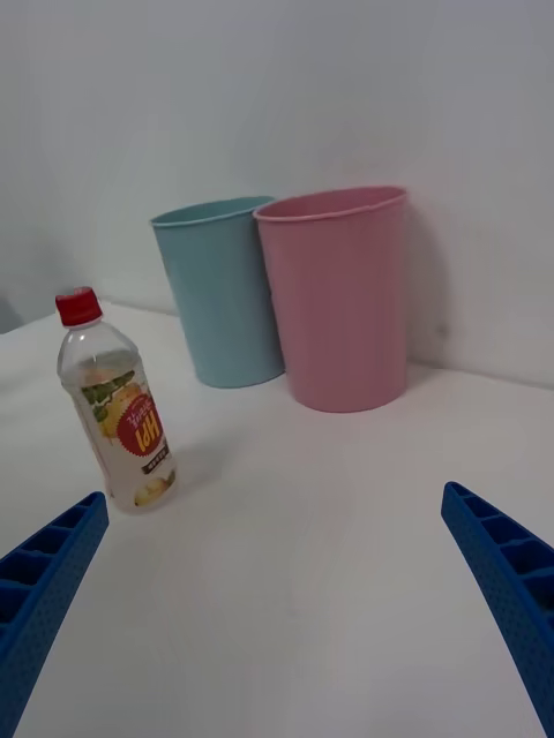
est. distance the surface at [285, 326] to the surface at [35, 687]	15.2 inches.
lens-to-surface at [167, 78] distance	26.2 inches.
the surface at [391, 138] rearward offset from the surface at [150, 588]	5.7 inches.
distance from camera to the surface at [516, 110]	16.3 inches.
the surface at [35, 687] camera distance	11.7 inches.
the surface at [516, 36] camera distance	15.4 inches.
